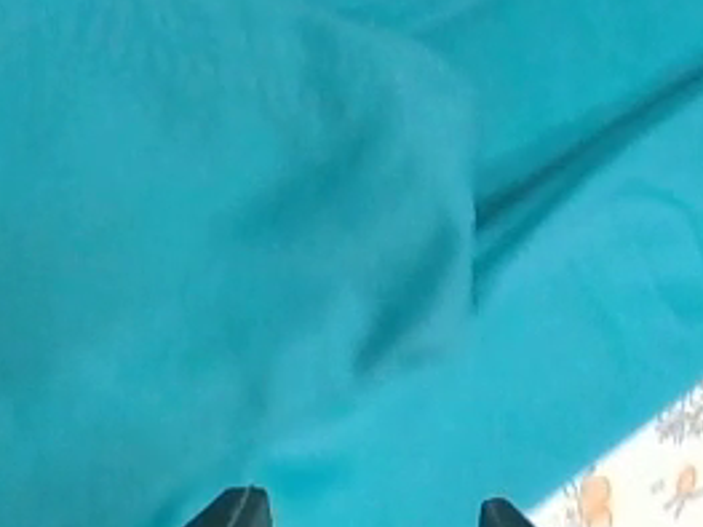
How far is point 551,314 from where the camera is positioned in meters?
0.259

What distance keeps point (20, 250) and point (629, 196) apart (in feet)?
0.509

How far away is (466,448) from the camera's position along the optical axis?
250 millimetres

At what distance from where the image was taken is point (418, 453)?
9.54 inches

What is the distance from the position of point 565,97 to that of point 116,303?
121 millimetres

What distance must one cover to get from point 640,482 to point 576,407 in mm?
55

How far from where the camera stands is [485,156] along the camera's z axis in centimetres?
23.9

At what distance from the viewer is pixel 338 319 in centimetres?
21.0

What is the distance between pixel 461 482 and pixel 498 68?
9.7 centimetres

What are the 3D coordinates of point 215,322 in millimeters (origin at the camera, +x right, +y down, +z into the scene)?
(-25, 11, 197)

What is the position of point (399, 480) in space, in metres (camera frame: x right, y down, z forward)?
(0.011, 0.050, 0.240)

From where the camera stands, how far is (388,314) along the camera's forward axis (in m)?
0.213

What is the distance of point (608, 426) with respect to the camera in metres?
0.277

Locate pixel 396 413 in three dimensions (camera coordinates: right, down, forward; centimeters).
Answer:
(1.1, 3.4, 23.8)

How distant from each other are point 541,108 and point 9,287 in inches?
5.10

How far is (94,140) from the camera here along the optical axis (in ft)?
0.599

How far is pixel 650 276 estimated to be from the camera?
0.915 ft
